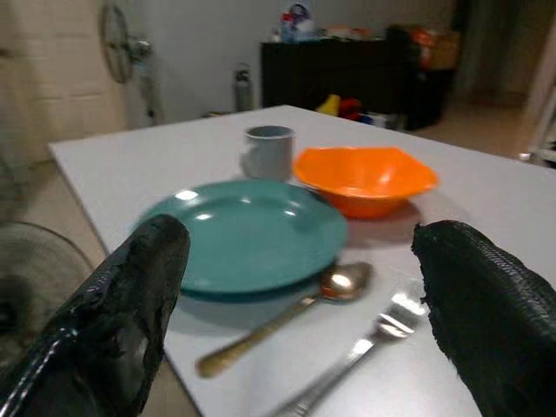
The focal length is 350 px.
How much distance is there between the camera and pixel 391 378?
0.251m

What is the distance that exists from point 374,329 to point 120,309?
26.7cm

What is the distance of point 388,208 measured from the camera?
429 mm

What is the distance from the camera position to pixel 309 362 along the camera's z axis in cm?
26.5

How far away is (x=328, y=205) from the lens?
1.406 ft

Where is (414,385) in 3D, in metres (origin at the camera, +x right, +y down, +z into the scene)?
(0.096, 0.127, 0.246)

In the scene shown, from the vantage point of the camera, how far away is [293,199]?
453 millimetres

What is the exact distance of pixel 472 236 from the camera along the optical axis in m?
0.081

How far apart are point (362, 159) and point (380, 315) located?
0.282 m

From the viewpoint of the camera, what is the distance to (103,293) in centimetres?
6.2

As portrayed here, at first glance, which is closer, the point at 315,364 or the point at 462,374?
the point at 462,374

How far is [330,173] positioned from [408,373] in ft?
1.029

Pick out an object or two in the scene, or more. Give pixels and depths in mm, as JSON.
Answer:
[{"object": "orange bowl", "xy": [365, 178], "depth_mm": 519}, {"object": "grey cup", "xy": [268, 150], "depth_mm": 521}, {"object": "gold-handled spoon", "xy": [286, 317], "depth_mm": 305}, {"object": "fork", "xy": [365, 352], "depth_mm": 272}, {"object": "teal plate", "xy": [248, 233], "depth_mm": 422}]

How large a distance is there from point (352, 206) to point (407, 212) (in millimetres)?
98

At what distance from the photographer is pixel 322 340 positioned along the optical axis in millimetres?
283

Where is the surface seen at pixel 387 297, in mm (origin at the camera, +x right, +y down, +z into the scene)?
(101, 86, 324)

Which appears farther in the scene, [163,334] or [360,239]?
[360,239]

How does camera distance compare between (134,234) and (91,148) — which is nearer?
(134,234)
